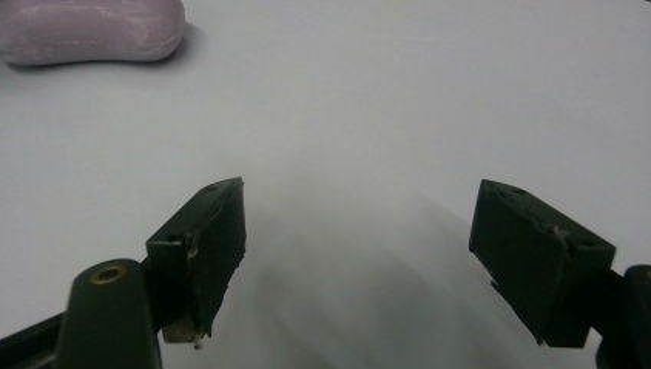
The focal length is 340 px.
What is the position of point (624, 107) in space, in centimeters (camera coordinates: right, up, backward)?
(18.0, 4.6, -20.1)

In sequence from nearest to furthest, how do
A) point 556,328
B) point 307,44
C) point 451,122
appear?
point 556,328, point 451,122, point 307,44

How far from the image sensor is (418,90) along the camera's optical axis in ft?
0.630

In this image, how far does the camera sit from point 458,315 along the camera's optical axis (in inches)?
4.64

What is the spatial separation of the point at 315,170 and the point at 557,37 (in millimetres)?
224

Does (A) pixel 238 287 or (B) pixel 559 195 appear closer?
(A) pixel 238 287

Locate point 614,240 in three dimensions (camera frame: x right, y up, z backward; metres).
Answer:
(0.123, -0.024, -0.142)

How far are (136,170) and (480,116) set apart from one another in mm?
173

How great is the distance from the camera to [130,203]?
0.132 m

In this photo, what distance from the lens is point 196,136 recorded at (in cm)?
15.5

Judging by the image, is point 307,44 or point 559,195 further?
point 307,44

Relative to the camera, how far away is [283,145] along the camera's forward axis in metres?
0.158

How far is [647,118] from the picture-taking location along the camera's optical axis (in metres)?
0.197

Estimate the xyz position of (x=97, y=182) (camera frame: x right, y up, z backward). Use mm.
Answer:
(-93, 1, -136)

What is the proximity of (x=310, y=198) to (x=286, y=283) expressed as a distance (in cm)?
3.8

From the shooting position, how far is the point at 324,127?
0.549 ft

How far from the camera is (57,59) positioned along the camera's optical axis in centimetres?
16.7

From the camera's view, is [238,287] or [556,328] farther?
[238,287]

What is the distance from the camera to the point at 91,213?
0.128m

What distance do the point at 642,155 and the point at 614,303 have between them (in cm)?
16.3

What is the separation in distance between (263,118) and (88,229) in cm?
8.7

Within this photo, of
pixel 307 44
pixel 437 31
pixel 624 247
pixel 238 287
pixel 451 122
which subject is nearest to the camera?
pixel 238 287

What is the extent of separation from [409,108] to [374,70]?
1.44 inches
